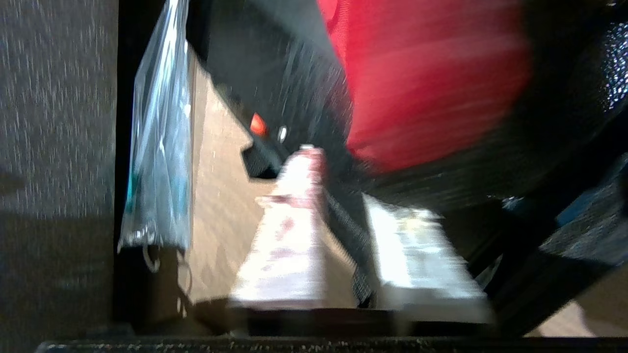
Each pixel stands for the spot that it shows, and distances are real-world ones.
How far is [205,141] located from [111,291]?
438mm

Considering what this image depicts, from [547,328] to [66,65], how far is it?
0.699m

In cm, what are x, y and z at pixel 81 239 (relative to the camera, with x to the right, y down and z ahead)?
(-46.2, 11.9, 62.3)

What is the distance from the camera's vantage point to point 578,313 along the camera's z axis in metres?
0.228

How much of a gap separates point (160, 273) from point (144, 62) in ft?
1.625

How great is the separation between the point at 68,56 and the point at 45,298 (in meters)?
0.470

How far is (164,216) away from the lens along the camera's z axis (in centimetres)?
63.9

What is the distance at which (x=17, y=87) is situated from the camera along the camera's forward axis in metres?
0.470

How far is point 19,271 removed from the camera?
570mm

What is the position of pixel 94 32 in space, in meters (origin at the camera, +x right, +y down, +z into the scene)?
(-0.357, -0.239, 0.508)

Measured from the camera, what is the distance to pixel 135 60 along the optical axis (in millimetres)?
569

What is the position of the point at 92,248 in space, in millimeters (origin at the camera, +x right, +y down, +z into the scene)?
(-455, 143, 645)

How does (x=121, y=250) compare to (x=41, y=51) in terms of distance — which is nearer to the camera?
(x=41, y=51)

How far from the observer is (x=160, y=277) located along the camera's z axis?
2.551 ft

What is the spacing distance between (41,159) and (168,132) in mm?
202

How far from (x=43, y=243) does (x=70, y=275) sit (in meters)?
0.094

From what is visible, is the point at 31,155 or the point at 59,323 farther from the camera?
the point at 59,323

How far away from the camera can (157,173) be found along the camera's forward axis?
620mm

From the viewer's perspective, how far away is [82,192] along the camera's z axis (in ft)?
1.934

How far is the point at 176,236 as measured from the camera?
64.7cm
